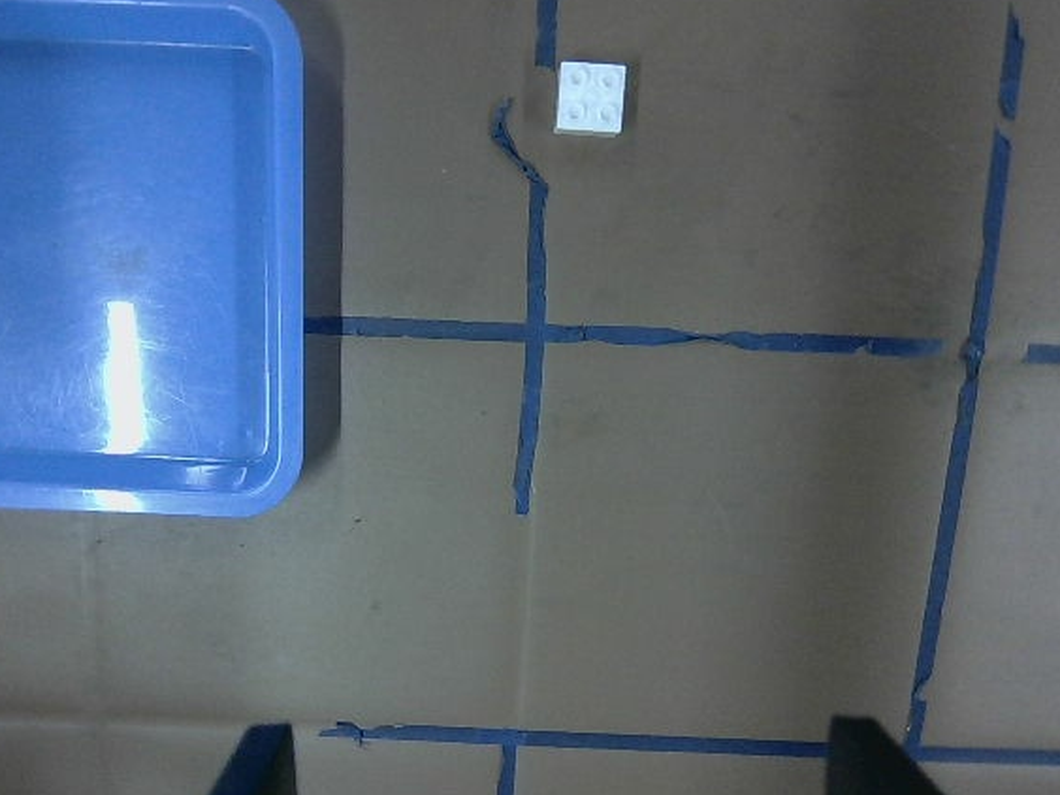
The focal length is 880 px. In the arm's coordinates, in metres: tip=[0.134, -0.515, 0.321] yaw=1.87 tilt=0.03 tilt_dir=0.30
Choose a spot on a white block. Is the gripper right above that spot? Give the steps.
White block: at (590, 85)
Going straight down, the gripper lands at: (514, 447)
Error right in the image ≈ 0.040 m
Error up in the image ≈ 0.183 m
Image right, in the arm's axes = (cos(yaw), sin(yaw)) = (cos(1.87), sin(1.87)) = (-0.295, 0.956)
Image up, in the arm's axes = (-sin(yaw), cos(yaw)) = (-0.956, -0.295)
Move = error right × image right + error up × image up = 0.040 × (-0.295, 0.956) + 0.183 × (-0.956, -0.295) = (-0.187, -0.016) m
Target = tip + move = (0.134, -0.515) + (-0.187, -0.016) = (-0.053, -0.531) m
Length of the move = √((-0.187)² + (-0.016)²) = 0.188 m
Lined up (within 0.02 m)? 0.188 ≥ 0.02, so no
